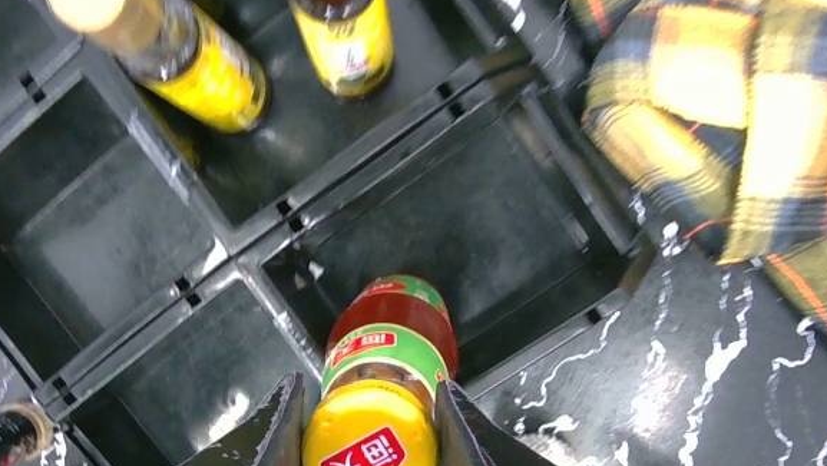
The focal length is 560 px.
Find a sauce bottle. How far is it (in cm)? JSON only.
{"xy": [172, 49], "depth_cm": 21.3}
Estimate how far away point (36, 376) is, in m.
0.330
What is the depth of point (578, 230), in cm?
32.3
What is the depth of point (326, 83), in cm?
30.6
